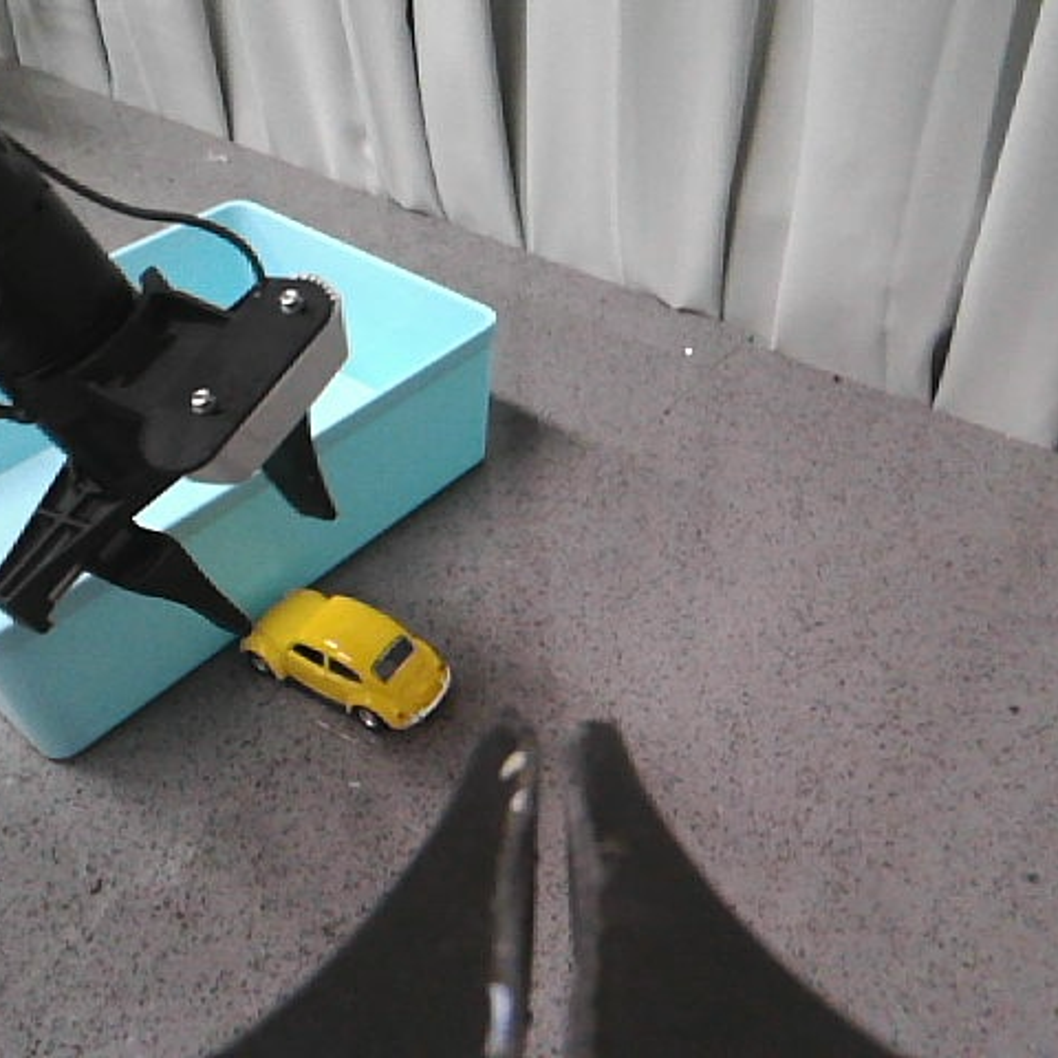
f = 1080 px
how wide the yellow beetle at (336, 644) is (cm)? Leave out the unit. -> 4.8
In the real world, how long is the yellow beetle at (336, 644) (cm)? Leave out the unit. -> 10.0
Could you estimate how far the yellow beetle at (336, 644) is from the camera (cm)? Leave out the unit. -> 50.8
